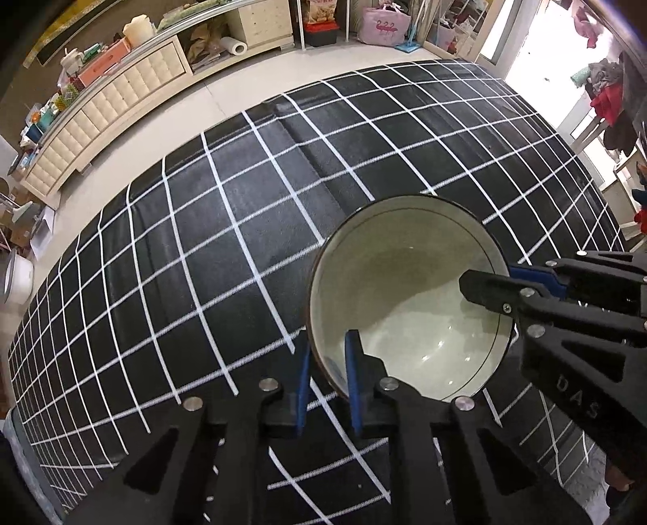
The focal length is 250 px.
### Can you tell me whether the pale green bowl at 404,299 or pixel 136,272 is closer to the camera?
The pale green bowl at 404,299

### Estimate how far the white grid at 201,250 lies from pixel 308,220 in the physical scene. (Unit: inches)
3.4 in

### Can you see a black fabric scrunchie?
No

